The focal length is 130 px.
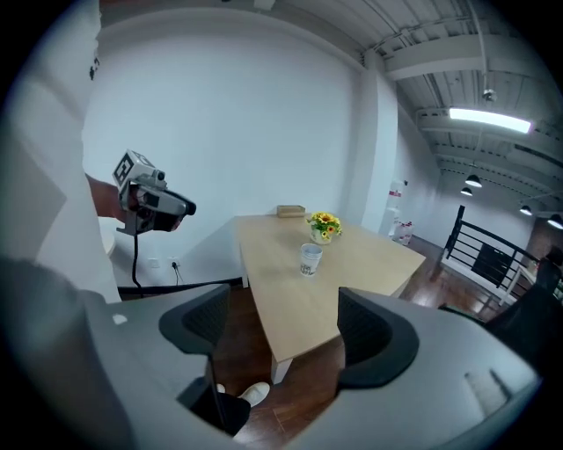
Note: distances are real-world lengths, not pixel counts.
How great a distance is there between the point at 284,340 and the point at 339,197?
149.5cm

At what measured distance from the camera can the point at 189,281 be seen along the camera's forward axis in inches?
42.32

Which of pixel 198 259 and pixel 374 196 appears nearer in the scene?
pixel 198 259

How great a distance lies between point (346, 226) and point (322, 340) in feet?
3.119

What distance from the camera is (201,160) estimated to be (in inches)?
32.32

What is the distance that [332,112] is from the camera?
1066 millimetres

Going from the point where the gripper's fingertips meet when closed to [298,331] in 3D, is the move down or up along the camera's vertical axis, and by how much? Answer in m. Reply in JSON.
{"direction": "down", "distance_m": 0.209}

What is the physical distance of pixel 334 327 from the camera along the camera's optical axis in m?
0.277

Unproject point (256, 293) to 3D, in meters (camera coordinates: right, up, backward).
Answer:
(-0.080, -0.214, -0.369)

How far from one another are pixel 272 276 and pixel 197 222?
2.763 feet

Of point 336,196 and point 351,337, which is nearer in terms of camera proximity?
point 351,337

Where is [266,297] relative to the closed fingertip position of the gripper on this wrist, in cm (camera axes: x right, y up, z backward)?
(-4.0, -16.7, -25.4)

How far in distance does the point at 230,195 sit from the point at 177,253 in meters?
0.696

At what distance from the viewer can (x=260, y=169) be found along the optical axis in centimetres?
102.0

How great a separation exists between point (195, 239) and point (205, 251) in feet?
0.466

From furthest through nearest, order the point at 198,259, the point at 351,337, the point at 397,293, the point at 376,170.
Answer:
the point at 376,170, the point at 198,259, the point at 397,293, the point at 351,337

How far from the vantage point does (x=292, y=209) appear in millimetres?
1135

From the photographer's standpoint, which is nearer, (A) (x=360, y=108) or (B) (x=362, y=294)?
(B) (x=362, y=294)

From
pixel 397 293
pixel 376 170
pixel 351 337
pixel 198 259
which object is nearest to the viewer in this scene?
pixel 351 337

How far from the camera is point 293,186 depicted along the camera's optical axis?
1184 mm

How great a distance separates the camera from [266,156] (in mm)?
1002

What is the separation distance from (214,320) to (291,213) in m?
1.077

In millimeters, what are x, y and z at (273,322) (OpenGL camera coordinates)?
(-25, -250, -285)

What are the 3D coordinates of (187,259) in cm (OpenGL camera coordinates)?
(-84.4, -32.5, -100.9)

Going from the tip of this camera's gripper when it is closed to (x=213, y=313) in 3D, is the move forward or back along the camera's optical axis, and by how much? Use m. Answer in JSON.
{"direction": "back", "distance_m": 0.044}

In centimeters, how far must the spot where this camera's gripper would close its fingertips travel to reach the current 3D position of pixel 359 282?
47.5

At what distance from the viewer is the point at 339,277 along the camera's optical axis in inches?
18.32
